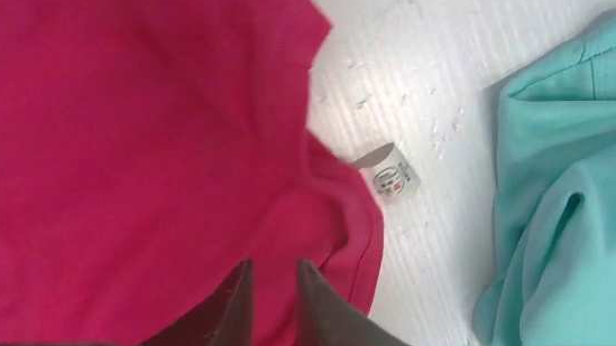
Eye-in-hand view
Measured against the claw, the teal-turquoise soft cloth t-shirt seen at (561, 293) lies right.
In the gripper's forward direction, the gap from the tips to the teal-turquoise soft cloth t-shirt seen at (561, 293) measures 1 cm.
